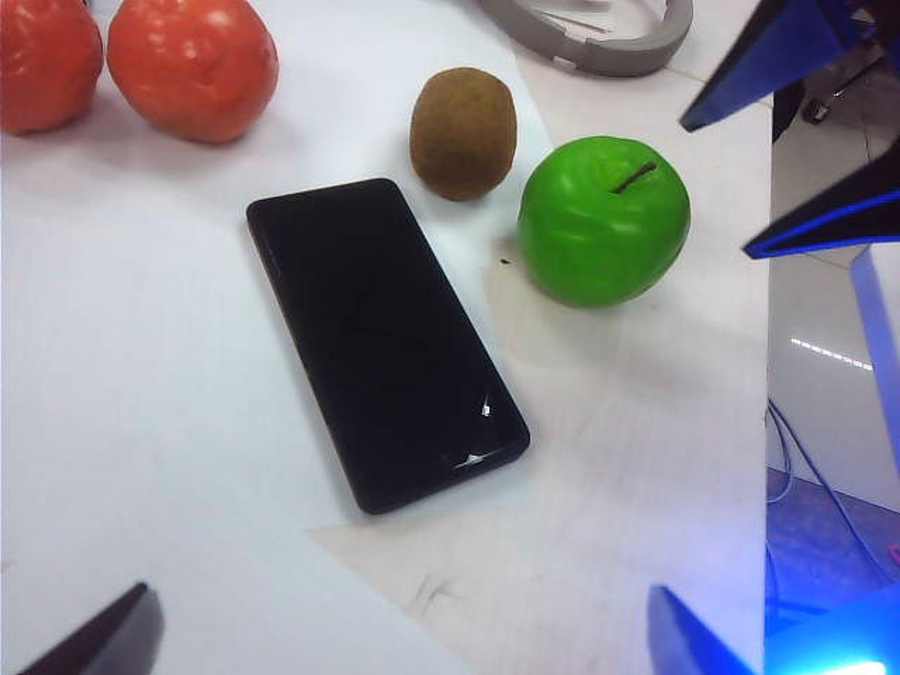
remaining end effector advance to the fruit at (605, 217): 8in.
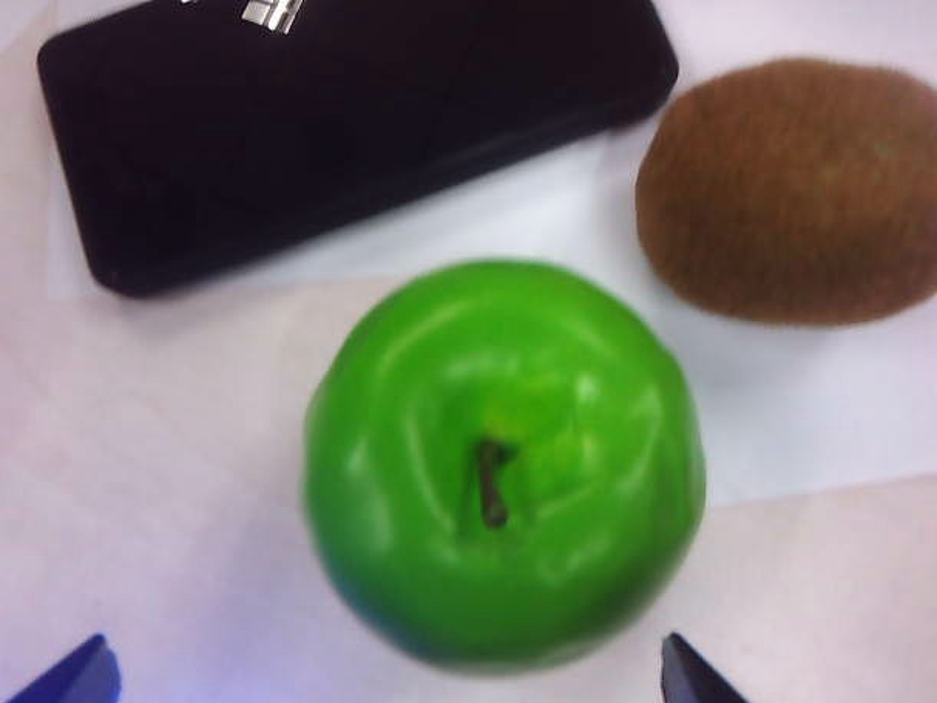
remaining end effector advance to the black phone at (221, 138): 5in.
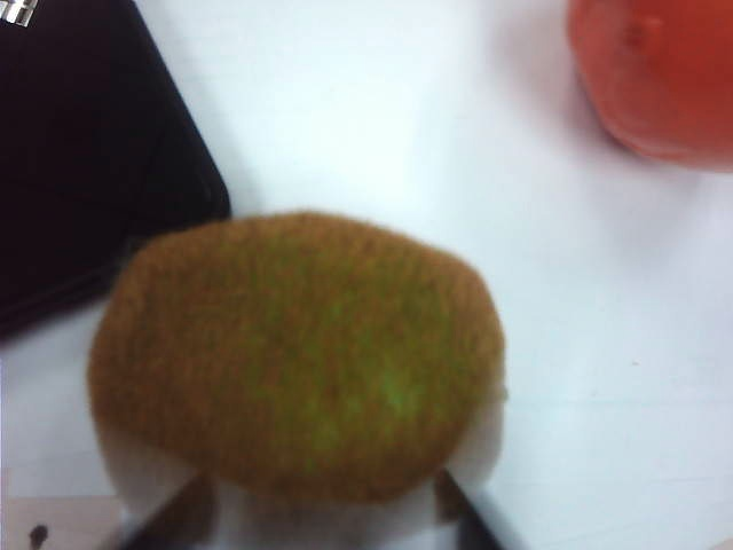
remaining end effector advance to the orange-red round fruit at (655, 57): 2in.
